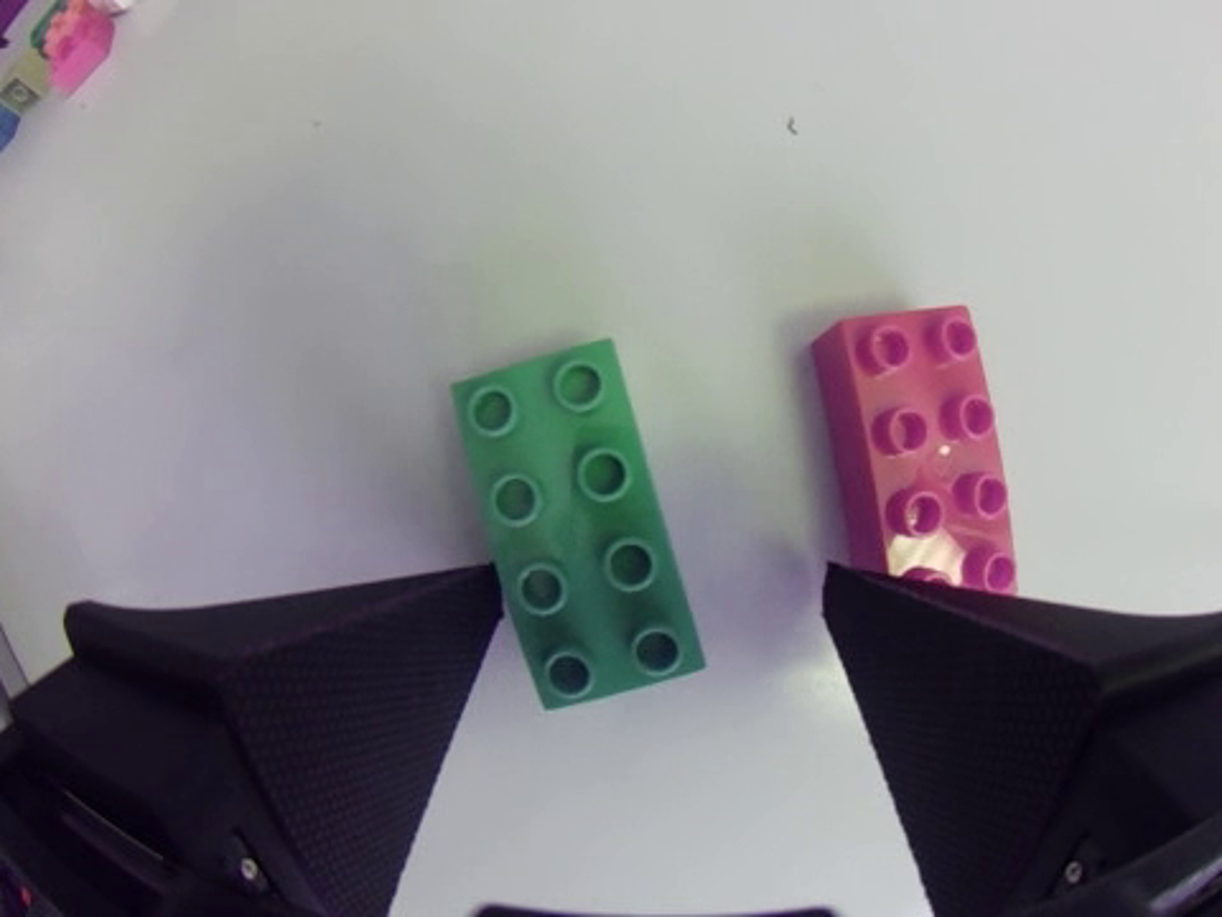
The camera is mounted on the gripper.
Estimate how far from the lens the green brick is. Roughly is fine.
4 inches
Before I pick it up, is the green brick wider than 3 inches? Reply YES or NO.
NO
